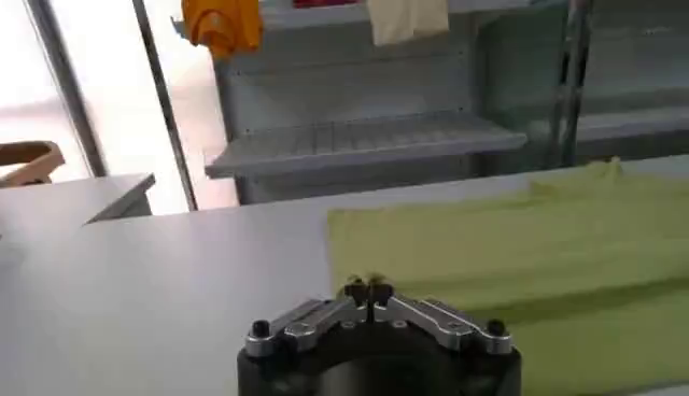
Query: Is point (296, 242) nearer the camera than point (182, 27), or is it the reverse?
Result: Point (296, 242)
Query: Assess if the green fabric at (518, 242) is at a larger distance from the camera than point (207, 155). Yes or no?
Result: No
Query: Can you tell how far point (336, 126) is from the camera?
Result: 128 centimeters
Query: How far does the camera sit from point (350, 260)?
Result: 36 centimeters
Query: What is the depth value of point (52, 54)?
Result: 140 centimeters
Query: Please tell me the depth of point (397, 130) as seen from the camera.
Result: 116 centimeters
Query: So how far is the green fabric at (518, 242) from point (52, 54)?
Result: 180 centimeters
